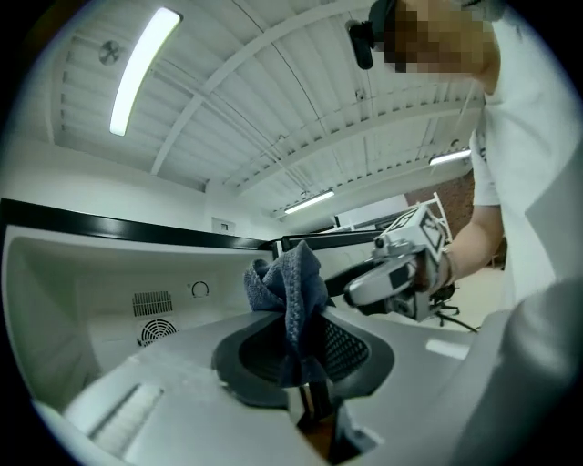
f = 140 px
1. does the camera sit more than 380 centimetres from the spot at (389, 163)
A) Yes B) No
B
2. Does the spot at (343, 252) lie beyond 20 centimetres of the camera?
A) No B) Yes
B
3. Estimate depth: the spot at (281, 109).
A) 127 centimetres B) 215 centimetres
A
